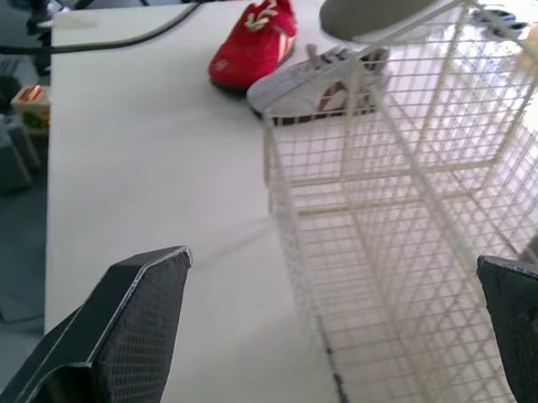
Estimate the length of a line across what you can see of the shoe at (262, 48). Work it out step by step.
Actual size ≈ 6.9 cm
Edge pixels: (233, 29), (282, 61)
Size in the image = √((282 - 233)² + (61 - 29)²) = 59 px
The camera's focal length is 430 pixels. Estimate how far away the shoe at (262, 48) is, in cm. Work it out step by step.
Depth = focal length × actual size / size in the image = 430 × 6.9 / 59 = 50.3 cm
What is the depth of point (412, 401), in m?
0.279
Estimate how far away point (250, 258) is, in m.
0.352
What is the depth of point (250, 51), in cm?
49.2
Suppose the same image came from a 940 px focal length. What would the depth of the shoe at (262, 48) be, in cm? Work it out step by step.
Depth = focal length × actual size / size in the image = 940 × 6.9 / 59 = 109.9 cm
